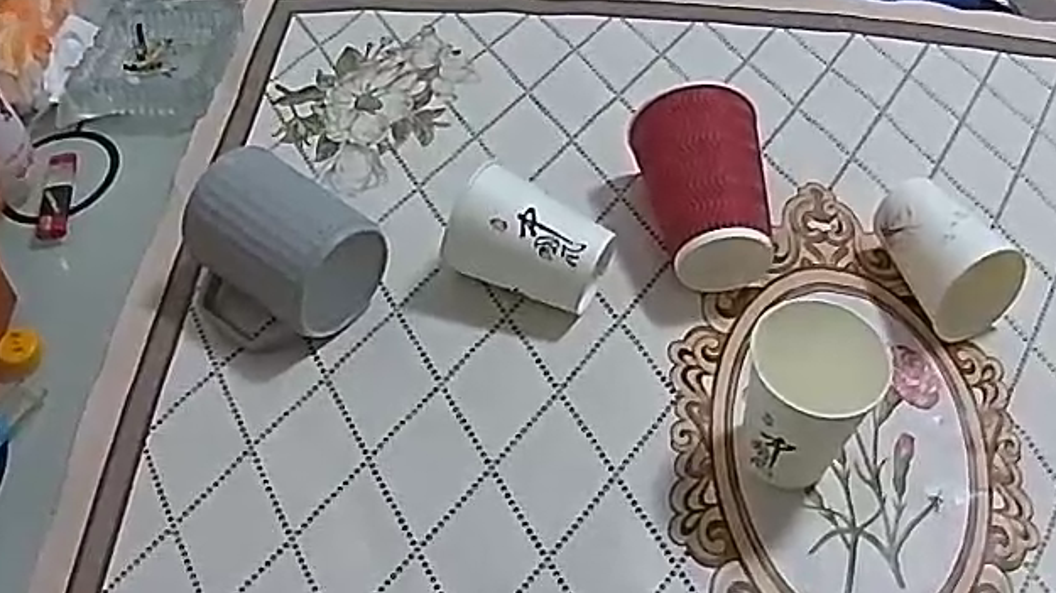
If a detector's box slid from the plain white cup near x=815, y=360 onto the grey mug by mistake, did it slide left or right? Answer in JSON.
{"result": "left"}
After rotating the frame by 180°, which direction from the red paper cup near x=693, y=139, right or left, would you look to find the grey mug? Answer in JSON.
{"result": "right"}
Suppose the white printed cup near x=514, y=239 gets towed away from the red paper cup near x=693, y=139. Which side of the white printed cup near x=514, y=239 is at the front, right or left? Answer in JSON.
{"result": "left"}
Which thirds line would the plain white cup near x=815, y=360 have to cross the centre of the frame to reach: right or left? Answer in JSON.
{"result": "left"}
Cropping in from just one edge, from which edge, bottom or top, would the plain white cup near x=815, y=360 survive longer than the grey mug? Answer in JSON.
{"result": "top"}
